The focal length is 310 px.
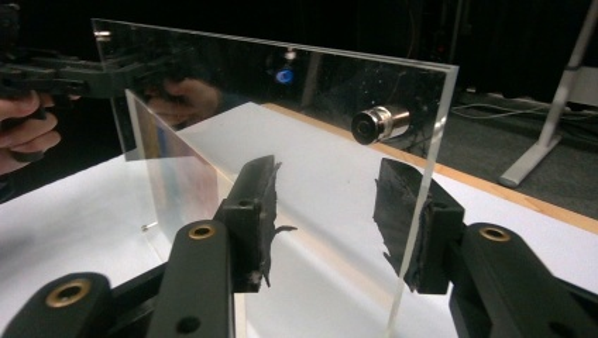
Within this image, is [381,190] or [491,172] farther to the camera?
[491,172]

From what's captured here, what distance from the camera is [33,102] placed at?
0.27 meters

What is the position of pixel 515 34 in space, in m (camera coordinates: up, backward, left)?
(0.730, -1.651, -1.177)

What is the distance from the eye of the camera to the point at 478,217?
1.117 feet

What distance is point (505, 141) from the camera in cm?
153.8

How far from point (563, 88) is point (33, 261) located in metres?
1.74

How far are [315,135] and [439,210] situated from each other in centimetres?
4.1

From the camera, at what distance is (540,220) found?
1.057ft

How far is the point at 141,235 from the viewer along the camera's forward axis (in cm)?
38.9

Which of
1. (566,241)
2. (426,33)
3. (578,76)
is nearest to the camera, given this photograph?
(566,241)

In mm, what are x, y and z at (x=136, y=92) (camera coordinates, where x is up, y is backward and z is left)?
(66, -264, 140)

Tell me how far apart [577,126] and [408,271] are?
6.523 feet

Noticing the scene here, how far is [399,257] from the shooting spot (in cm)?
8.0

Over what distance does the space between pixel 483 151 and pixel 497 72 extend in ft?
2.08

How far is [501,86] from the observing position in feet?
5.99

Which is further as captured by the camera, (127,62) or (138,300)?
(127,62)

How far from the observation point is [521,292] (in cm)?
5.3
